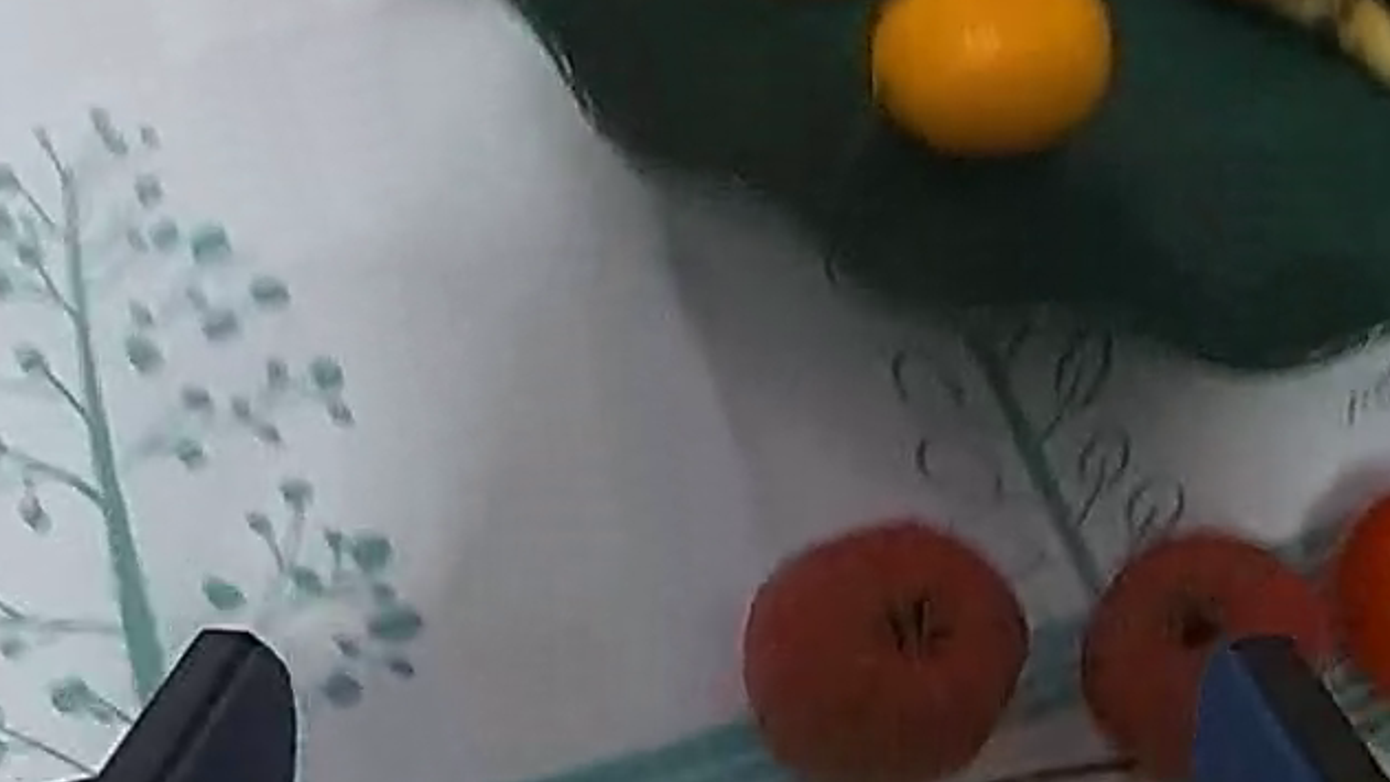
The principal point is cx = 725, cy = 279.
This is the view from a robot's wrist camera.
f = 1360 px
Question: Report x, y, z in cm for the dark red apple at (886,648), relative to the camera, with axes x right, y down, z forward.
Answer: [1.8, 3.9, 14.8]

